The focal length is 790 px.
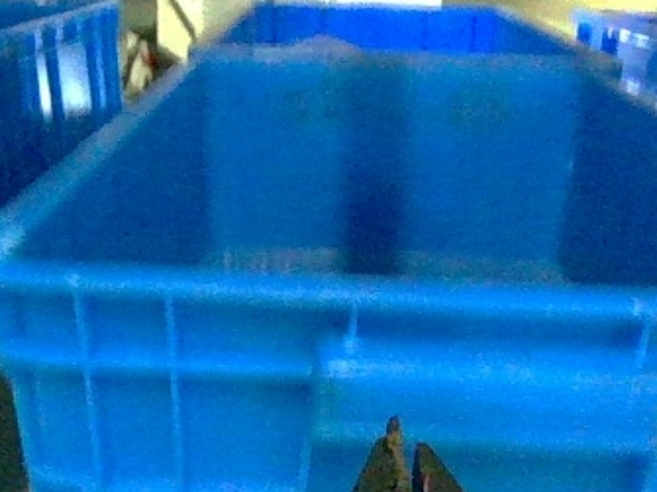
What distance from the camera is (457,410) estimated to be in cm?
23.2

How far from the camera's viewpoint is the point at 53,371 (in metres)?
0.240

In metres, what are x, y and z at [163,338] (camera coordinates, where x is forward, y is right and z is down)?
(0.232, -0.049, 0.028)

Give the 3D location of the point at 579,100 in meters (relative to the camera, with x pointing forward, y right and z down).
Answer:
(0.617, 0.193, -0.111)

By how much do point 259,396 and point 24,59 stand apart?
1.868 ft

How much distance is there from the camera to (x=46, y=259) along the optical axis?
0.897 ft

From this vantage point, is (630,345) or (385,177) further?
(385,177)

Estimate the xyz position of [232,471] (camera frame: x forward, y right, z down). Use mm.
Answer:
(252, -31, 73)

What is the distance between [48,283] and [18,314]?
0.020 metres

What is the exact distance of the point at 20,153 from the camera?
659 millimetres

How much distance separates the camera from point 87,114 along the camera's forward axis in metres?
0.913

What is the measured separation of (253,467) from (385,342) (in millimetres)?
63

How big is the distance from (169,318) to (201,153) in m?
0.397

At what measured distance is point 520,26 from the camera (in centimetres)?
91.6

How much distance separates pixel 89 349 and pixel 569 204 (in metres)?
0.483

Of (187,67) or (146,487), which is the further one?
(187,67)

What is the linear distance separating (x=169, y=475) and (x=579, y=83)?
0.479 metres

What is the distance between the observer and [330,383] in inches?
8.91

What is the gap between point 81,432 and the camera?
0.814ft

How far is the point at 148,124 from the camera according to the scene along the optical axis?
43.2cm

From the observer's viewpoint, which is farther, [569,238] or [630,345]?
[569,238]
